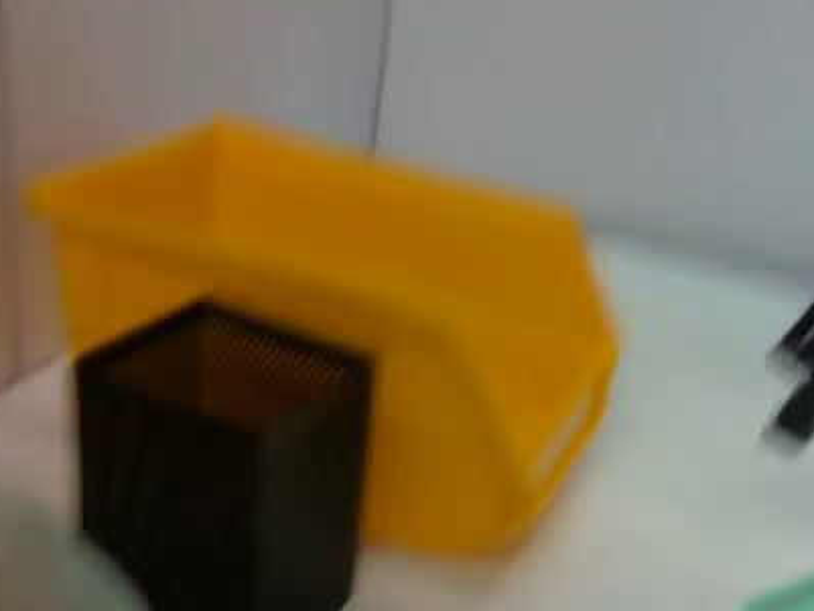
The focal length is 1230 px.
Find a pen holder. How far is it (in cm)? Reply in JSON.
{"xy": [224, 490], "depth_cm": 37.5}
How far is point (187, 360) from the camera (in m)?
0.43
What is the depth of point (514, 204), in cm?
54.7
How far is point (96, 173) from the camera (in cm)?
49.6
